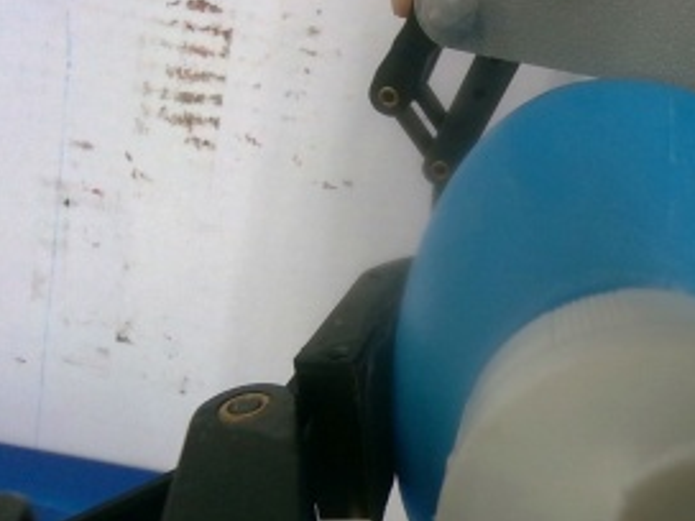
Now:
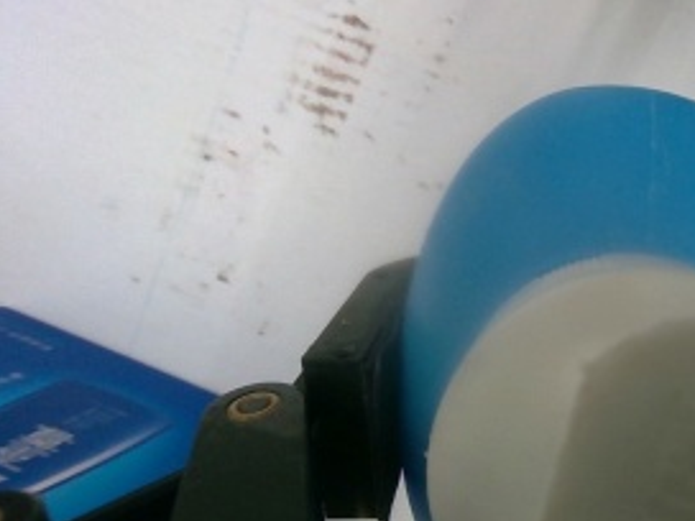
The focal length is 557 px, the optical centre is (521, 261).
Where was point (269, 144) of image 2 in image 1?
[137, 172]
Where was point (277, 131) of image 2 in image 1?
[142, 156]
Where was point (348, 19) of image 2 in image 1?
[193, 3]
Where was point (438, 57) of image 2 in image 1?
[311, 30]
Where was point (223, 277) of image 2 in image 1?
[122, 337]
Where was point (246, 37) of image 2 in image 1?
[76, 48]
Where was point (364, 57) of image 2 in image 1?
[223, 47]
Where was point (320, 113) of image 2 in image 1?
[188, 124]
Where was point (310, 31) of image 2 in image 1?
[151, 28]
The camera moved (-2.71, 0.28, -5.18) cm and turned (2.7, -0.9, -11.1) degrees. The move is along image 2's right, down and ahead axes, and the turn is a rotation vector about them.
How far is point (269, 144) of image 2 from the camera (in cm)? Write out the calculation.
In image 1: (137, 172)
Lens distortion: small
With the camera's turn undone = (137, 172) rotated by (-2.7, 0.9, 11.1) degrees = (174, 130)
Parallax in x = 174 - 269 = -95 px
Pixels from centre = 174 - 521 = -347 px
Depth = (focal length · move right - pixels from centre · move ahead) / parallax = (557 · (-2.71) - (-347) · (-5.18)) / (-95) = (-1509.47 - 1797.46) / (-95) = -3306.93 / (-95) = 34.8 cm
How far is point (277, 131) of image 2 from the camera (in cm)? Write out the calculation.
In image 1: (142, 156)
Lens distortion: small
With the camera's turn undone = (142, 156) rotated by (-2.7, 0.9, 11.1) degrees = (183, 115)
Parallax in x = 183 - 277 = -94 px
Pixels from centre = 183 - 521 = -338 px
Depth = (focal length · move right - pixels from centre · move ahead) / parallax = (557 · (-2.71) - (-338) · (-5.18)) / (-94) = (-1509.47 - 1750.84) / (-94) = -3260.31 / (-94) = 34.7 cm
